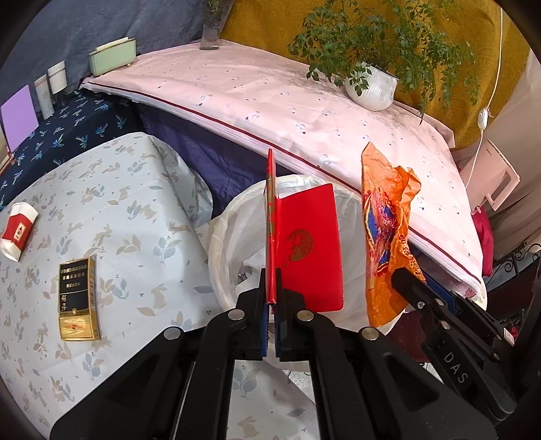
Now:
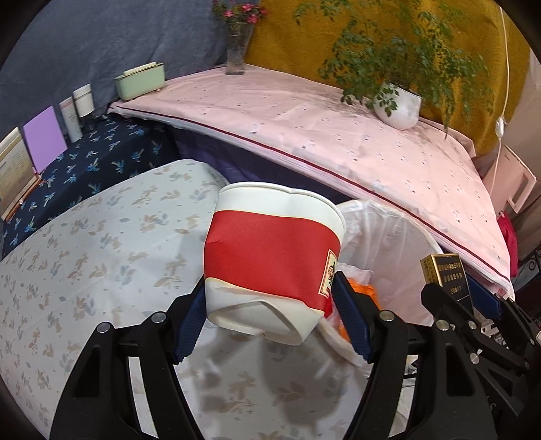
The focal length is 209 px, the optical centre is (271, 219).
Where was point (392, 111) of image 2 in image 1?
[363, 90]
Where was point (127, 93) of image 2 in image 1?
[98, 69]
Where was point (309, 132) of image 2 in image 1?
[259, 104]
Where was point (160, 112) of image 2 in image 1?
[122, 86]
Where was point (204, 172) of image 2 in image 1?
[147, 144]
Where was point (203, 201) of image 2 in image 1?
[138, 173]
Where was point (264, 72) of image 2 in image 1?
[239, 48]
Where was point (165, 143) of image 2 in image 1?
[129, 118]
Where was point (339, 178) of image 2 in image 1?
[281, 151]
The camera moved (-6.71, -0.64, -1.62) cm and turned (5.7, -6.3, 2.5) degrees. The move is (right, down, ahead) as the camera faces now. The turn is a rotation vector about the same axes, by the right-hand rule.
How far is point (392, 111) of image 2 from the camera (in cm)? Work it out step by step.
Same point in image 1: (363, 90)
Lens distortion: too large to triangulate
Depth ~ 48.5 cm
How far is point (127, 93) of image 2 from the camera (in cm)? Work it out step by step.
Same point in image 1: (98, 69)
Lens distortion: too large to triangulate
Depth ~ 52.0 cm
